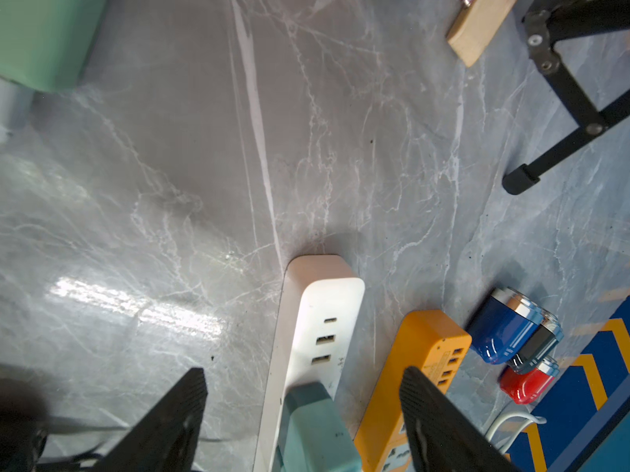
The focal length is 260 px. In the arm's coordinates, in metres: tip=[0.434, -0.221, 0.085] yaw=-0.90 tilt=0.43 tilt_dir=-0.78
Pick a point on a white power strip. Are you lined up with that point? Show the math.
White power strip: at (323, 289)
Going straight down, the gripper lands at: (256, 280)
Error right in the image: about 0.029 m
Error up in the image: about 0.003 m
Image right, in the arm's axes = (cos(yaw), sin(yaw)) = (cos(-0.90), sin(-0.90)) = (0.622, -0.783)
Image up, in the arm's axes = (-sin(yaw), cos(yaw)) = (0.783, 0.622)
Move = error right * image right + error up * image up = 0.029 * (0.622, -0.783) + 0.003 * (0.783, 0.622) = (0.020, -0.021) m
Goal = tip + move = (0.434, -0.221) + (0.020, -0.021) = (0.454, -0.242) m
Distance to move = sqrt(0.020^2 + (-0.021)^2) = 0.029 m
Lined up (within 0.02 m)? 0.029 >= 0.02, so no
